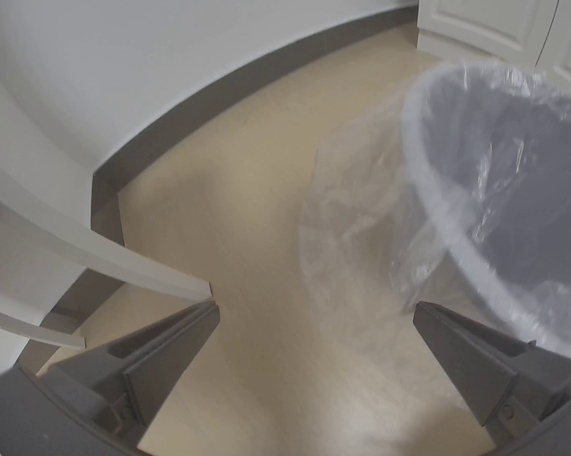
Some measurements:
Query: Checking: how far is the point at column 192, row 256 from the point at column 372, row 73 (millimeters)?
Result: 661
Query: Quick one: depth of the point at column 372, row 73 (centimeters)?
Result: 49.0
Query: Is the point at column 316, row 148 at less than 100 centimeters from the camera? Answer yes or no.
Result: Yes.
